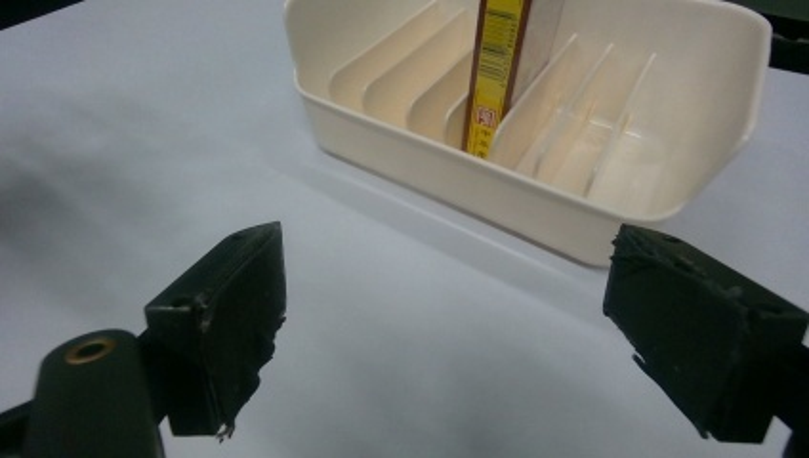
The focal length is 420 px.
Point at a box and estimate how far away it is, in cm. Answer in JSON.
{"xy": [672, 50], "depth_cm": 24.6}
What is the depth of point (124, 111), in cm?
32.6
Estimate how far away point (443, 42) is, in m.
0.275
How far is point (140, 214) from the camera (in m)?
0.254
